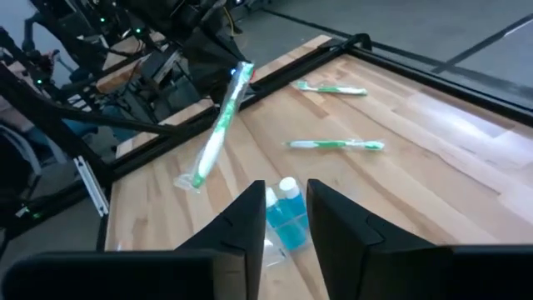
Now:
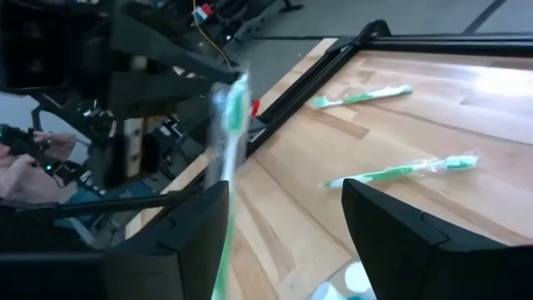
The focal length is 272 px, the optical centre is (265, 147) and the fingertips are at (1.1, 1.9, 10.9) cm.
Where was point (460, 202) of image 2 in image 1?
[364, 169]
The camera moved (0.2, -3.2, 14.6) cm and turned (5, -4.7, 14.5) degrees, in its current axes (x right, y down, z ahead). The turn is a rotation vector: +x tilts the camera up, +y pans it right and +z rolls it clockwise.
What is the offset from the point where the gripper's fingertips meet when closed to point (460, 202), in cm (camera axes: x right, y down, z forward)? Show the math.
Same point in image 1: (364, 169)
Lens distortion: small
Corrected for the turn = (364, 169) rotated by (-5, 4.7, -14.5) degrees = (396, 164)
Shift in x = 396 - 460 = -64 px
Pixels from centre = 396 - 265 = 131 px
Depth = (focal length × move right - pixels from centre × move ahead) / shift = (272 × 0.2 - 131 × 14.6) / (-64) = (54.4 - 1912.6) / (-64) = -1858.2 / (-64) = 29.0 cm
Right of the camera ≈ 21.0 cm
Down from the camera ≈ 6.0 cm
Offset = (right, down, depth) - fingertips = (21.0, 6.0, 29.0) - (1.1, 1.9, 10.9) = (19.9, 4.1, 18.1) cm
Is that point where the fingertips would close? no
